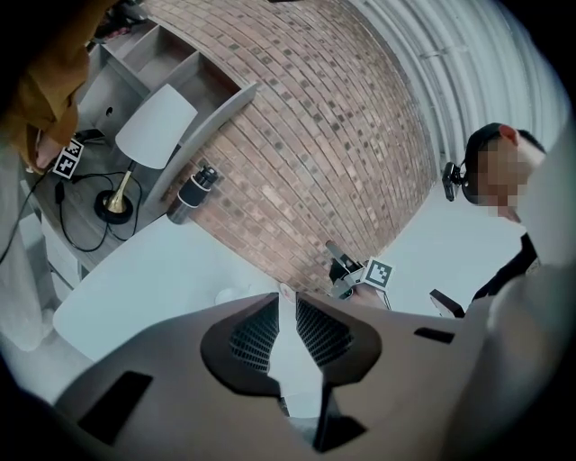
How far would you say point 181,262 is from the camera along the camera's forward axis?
14.30 inches

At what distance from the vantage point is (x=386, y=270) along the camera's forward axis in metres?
0.266

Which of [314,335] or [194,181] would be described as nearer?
[314,335]

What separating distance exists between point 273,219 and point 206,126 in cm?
47.9

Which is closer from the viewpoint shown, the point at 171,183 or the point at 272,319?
the point at 272,319

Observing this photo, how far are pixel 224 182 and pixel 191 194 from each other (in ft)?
0.545

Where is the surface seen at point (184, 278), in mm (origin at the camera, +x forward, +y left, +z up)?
(333, 295, -146)

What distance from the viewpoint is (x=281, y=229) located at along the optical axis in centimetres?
70.8

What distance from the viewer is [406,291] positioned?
2.501 ft

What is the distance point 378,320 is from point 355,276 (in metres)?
0.267

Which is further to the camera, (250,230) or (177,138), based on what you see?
(250,230)

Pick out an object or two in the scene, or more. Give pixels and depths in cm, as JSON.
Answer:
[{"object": "dish", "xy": [230, 294], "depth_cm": 42.3}]

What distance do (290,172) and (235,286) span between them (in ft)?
1.800

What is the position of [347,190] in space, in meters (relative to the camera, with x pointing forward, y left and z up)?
(0.718, -0.351, 0.218)

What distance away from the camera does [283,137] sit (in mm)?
534

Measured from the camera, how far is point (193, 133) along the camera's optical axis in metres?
0.335

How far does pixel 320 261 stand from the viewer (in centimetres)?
87.9

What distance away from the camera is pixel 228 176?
0.542m
